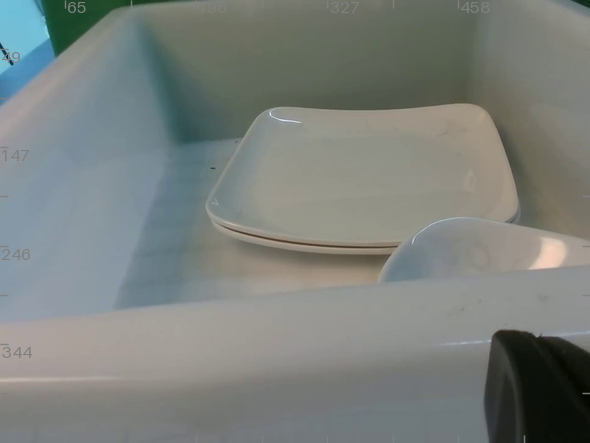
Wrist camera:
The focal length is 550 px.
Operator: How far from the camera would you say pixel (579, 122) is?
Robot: 38.8 cm from the camera.
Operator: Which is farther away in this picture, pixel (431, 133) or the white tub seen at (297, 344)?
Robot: Pixel (431, 133), I'd say.
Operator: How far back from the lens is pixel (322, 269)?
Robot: 38.9 cm, roughly.
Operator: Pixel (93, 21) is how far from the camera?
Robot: The depth is 59.6 cm.
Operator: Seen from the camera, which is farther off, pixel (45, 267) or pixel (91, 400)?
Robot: Pixel (45, 267) is deeper.
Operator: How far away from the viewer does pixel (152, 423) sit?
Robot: 15.6 cm or so.
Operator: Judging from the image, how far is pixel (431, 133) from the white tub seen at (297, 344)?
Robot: ~42.0 cm
